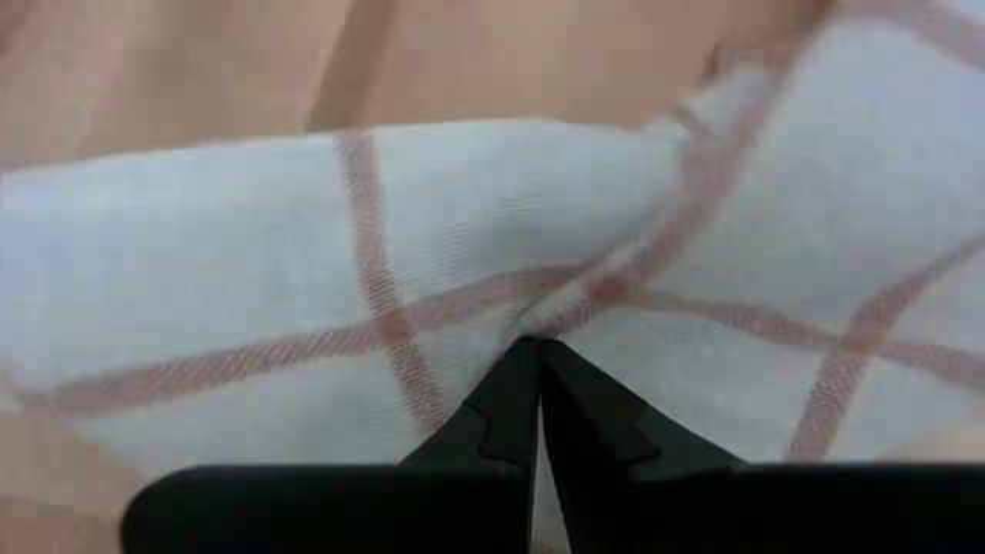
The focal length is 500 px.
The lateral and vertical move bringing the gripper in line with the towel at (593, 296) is 0.5 inches to the right and 0.5 inches up.
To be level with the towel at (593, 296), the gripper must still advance 0.3 inches.
